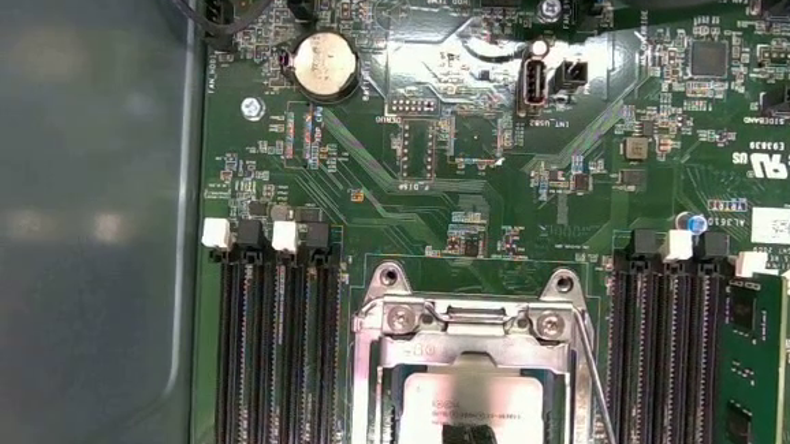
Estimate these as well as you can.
[request] Give your best guess for how wide the chip @ x=708, y=56 is. Reply in plain English.
[reply] From the image, the width of the chip @ x=708, y=56 is estimated at 1.2 centimetres.
[request] Please report the distance between the lens and the chip @ x=708, y=56. Reply in plain English.
[reply] The distance between the lens and the chip @ x=708, y=56 is 17.3 centimetres.
[request] What's the camera's distance to the motherboard? Reply in plain English.
[reply] The distance from the camera to the motherboard comes out to 17.4 centimetres.
[request] Using depth, how far is the chip @ x=708, y=56 from the motherboard @ x=462, y=179? Reply in plain English.
[reply] distance from the chip @ x=708, y=56 to the motherboard @ x=462, y=179 is roughly 8.9 centimetres
